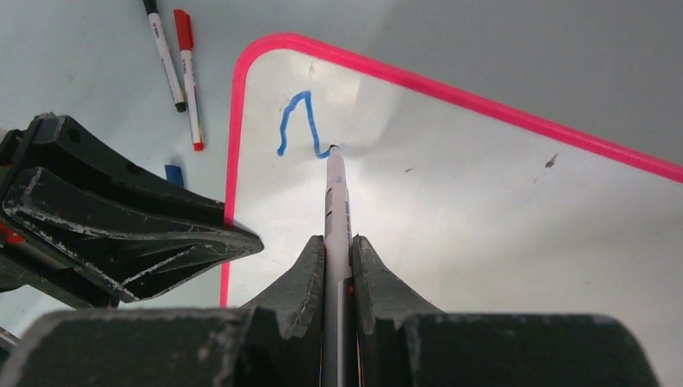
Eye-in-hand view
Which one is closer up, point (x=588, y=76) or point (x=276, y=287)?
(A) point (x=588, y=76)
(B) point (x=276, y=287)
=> (B)
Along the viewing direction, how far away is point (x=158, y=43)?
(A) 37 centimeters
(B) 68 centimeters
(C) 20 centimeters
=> (A)
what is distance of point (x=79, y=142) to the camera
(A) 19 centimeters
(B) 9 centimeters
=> (A)
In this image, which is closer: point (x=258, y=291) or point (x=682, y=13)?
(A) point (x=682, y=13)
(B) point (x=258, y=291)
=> (B)
